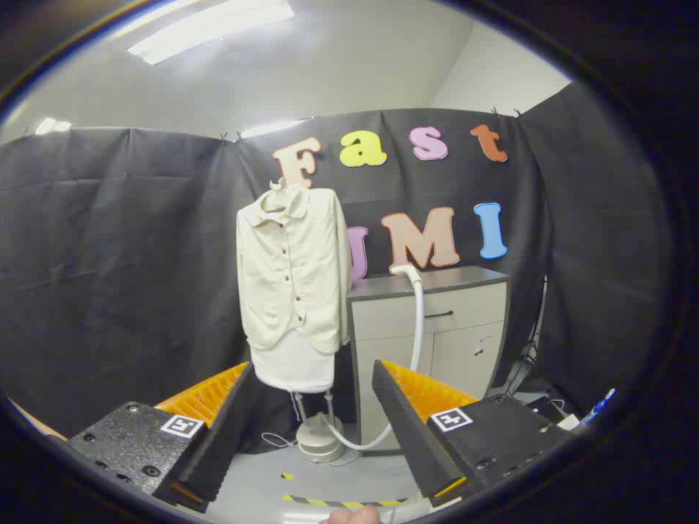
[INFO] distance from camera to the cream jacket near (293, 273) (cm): 77.8
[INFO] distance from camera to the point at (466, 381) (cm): 64.4
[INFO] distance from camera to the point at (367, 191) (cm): 109.6
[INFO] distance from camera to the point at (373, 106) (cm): 109.3
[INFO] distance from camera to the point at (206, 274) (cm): 100.5
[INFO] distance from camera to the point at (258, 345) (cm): 79.3
